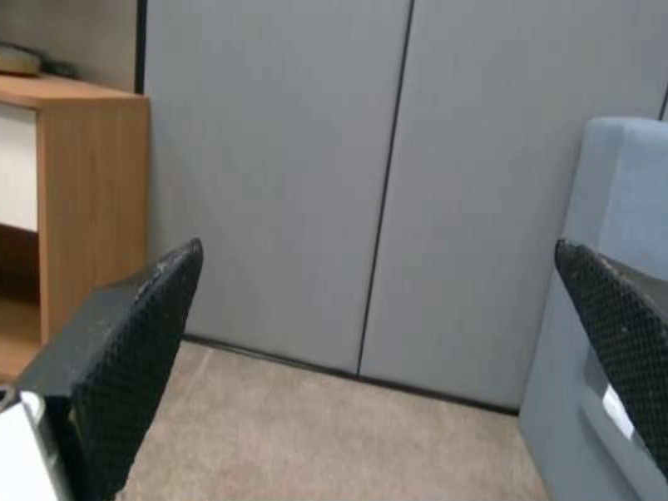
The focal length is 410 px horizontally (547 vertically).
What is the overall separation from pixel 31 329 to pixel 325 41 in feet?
2.458

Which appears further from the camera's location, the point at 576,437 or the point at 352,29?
the point at 352,29

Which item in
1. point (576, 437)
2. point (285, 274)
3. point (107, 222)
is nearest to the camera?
point (576, 437)

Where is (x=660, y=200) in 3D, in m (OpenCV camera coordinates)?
(0.565, -0.064, 0.677)

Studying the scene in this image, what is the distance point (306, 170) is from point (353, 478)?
19.36 inches

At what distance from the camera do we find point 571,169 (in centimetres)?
83.8

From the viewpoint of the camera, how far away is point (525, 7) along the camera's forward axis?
768 millimetres

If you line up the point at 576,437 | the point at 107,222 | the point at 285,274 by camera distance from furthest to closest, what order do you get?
the point at 285,274 → the point at 107,222 → the point at 576,437

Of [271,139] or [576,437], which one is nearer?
[576,437]

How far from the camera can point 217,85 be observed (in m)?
0.888

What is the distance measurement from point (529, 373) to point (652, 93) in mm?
521

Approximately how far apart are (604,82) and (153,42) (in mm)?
947

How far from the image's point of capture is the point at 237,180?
0.942 meters

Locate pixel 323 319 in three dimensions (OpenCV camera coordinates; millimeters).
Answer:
(-27, 130, 1015)

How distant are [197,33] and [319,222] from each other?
40.8cm

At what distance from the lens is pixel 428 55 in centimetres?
81.7

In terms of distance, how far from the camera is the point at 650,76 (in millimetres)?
769

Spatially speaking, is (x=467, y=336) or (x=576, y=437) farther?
(x=467, y=336)

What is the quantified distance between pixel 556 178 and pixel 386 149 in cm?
36.6

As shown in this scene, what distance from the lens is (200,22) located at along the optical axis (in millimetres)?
856

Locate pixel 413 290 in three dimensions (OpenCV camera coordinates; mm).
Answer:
(188, 72, 964)

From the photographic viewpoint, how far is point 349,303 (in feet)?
3.265

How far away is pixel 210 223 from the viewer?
0.977m
